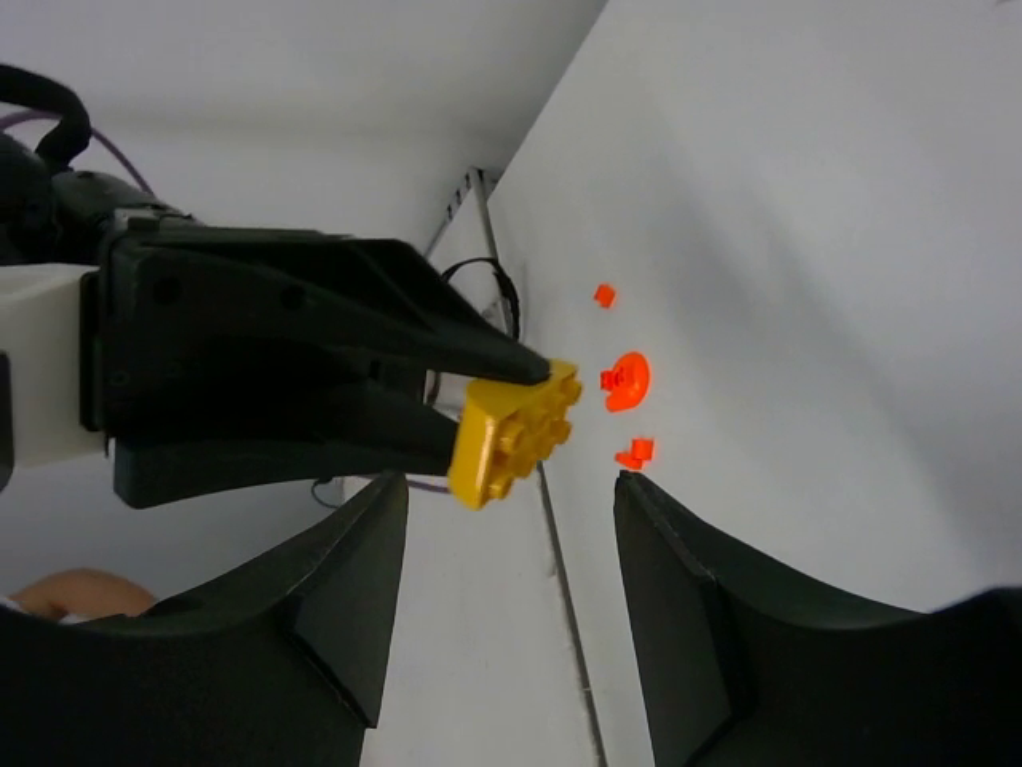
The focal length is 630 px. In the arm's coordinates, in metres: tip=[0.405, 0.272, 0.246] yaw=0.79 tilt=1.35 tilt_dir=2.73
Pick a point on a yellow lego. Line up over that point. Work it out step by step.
Yellow lego: at (511, 433)
Going straight down, the gripper lands at: (1008, 520)
Gap right in the picture: about -0.025 m
Gap up in the picture: about 0.018 m
Picture right, in the arm's axes = (cos(yaw), sin(yaw)) = (cos(0.79), sin(0.79)) = (0.704, 0.710)
Picture up, in the arm's axes = (-sin(yaw), cos(yaw)) = (-0.710, 0.704)
Move = gap right * picture right + gap up * picture up = -0.025 * (0.704, 0.710) + 0.018 * (-0.710, 0.704) = (-0.030, -0.005) m
Goal = tip + move = (0.405, 0.272) + (-0.030, -0.005) = (0.375, 0.267) m
Distance to move = sqrt((-0.030)^2 + (-0.005)^2) = 0.030 m
Already lined up (within 0.02 m)? 0.030 >= 0.02, so no
